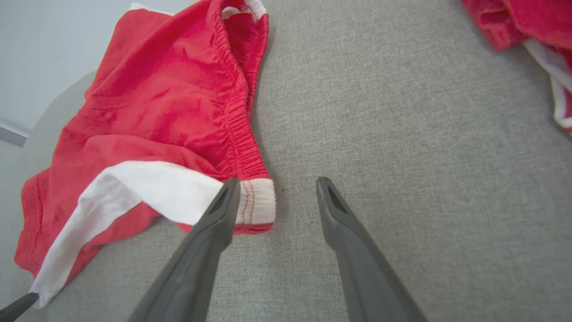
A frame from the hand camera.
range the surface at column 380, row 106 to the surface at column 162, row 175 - 129 mm.
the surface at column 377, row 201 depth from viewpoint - 115 mm.
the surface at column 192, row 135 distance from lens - 158 mm.
